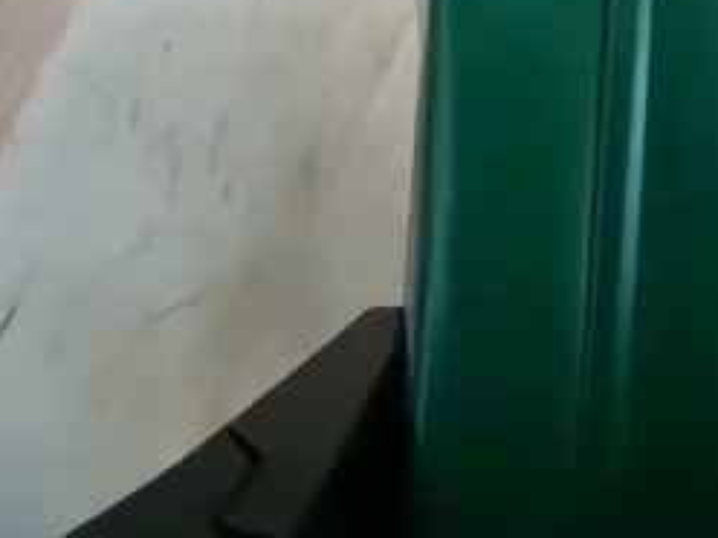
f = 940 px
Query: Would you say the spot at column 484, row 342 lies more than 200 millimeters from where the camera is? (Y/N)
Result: N
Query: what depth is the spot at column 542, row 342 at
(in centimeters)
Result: 7.0
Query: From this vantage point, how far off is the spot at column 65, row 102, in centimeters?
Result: 14.5
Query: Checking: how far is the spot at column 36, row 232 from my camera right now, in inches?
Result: 5.7
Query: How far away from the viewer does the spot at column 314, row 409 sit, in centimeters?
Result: 8.0
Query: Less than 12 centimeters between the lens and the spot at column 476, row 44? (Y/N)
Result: Y
